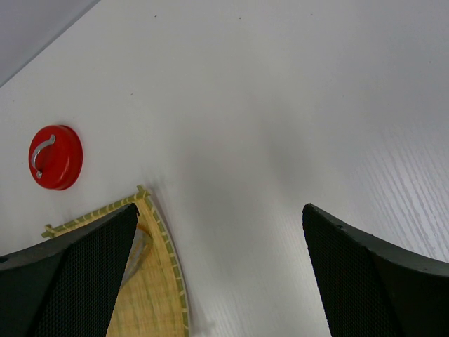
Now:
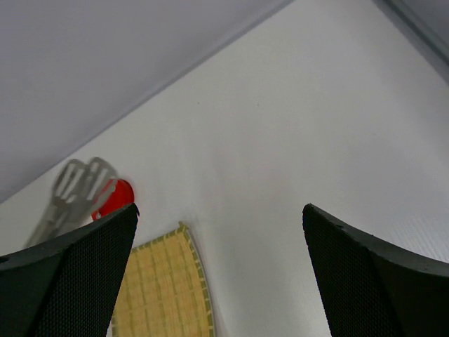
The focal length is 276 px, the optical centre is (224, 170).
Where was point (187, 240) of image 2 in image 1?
[150, 208]
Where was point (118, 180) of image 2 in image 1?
[60, 128]
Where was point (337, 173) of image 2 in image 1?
[349, 123]
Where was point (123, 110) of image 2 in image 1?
[54, 27]
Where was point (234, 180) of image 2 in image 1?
[208, 129]
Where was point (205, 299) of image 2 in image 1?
[176, 278]
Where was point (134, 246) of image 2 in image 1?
[88, 211]
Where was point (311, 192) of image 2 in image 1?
[312, 148]
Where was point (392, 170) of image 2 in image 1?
[428, 120]
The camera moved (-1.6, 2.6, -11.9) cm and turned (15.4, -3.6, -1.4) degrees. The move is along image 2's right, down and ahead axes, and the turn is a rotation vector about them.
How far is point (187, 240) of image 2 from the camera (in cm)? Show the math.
In image 1: (150, 208)
Lens distortion: small
Corrected for the turn = (150, 208) rotated by (-15.4, 3.6, 1.4) degrees = (162, 285)
Shift in y = 285 - 240 = 45 px
Pixels from centre = 285 - 170 = 115 px
Depth = (focal length · move down - pixels from centre · move ahead) / shift = (276 · 2.6 - 115 · (-11.9)) / 45 = (717.6 - (-1368.5)) / 45 = 2086.1 / 45 = 46.4 cm
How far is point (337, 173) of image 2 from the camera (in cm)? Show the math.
In image 1: (349, 123)
Lens distortion: small
Corrected for the turn = (349, 123) rotated by (-15.4, 3.6, 1.4) degrees = (370, 201)
Shift in x = 370 - 337 = 33 px
Pixels from centre = 370 - 224 = 146 px
Depth = (focal length · move right - pixels from centre · move ahead) / shift = (276 · (-1.6) - 146 · (-11.9)) / 33 = (-441.6 - (-1737.4)) / 33 = 1295.8 / 33 = 39.3 cm
